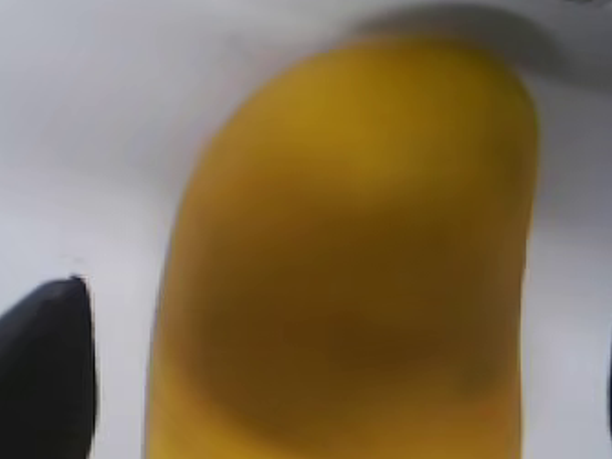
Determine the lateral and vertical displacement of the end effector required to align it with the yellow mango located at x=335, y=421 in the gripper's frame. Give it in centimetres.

left by 0.2; down by 1.5

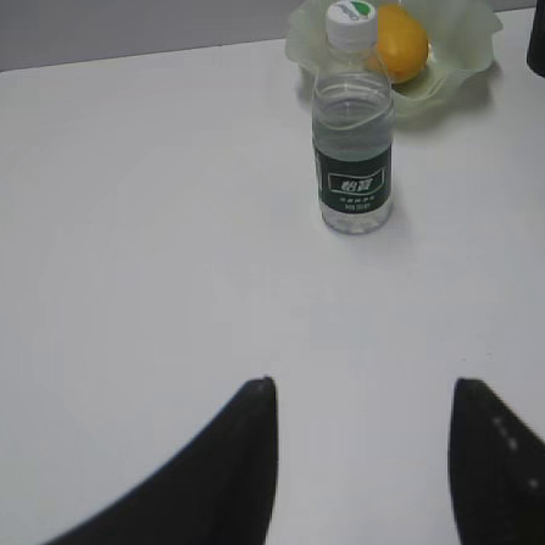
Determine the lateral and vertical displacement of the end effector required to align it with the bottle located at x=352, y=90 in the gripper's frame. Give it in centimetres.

left by 0.2; up by 3.8

